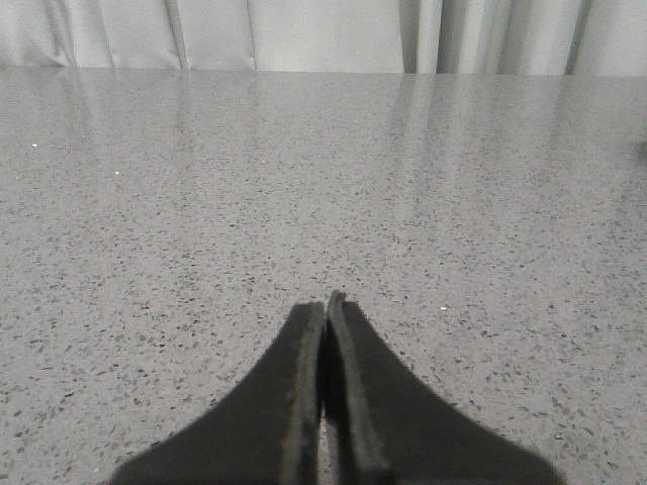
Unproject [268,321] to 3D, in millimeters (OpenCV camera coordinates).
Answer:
(-25, 45, 218)

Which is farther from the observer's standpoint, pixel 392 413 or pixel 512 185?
pixel 512 185

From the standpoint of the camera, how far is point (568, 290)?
0.242 m

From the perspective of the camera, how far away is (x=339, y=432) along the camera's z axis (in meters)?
0.088

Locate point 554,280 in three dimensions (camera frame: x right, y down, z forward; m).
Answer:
(0.115, 0.030, 0.249)

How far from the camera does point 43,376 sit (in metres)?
0.188

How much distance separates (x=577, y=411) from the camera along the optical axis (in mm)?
179

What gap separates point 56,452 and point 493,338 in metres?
0.167

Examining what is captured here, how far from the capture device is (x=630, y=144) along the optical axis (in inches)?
16.73

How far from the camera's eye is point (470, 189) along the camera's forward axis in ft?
1.121

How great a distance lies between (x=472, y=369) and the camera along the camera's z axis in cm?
19.6

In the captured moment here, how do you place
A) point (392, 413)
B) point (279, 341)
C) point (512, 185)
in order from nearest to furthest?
point (392, 413)
point (279, 341)
point (512, 185)

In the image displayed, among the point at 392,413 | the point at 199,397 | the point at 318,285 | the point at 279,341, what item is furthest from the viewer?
the point at 318,285

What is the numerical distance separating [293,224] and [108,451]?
0.521ft

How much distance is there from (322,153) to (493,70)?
0.406 m

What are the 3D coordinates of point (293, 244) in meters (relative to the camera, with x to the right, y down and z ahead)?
(-0.017, 0.013, 0.275)

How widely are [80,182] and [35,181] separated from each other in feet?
0.100

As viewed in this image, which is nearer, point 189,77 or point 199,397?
point 199,397

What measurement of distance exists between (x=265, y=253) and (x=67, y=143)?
237 mm

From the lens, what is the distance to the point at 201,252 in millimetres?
266

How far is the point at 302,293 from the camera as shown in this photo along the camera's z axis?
23.6 cm

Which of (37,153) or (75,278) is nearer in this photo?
(75,278)

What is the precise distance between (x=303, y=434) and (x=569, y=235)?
0.862 feet
